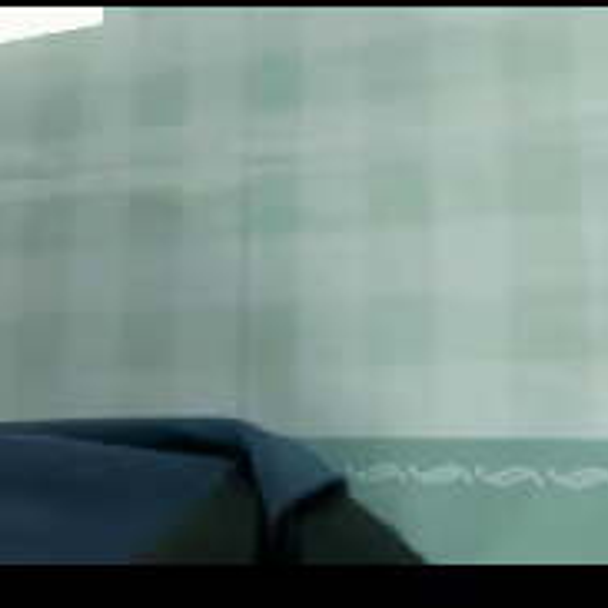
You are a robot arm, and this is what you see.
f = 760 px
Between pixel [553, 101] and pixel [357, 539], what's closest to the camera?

Pixel [357, 539]

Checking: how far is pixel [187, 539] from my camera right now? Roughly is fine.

About 14 cm

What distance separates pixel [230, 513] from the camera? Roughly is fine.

About 15 cm

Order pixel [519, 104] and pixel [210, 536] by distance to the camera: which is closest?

Pixel [210, 536]

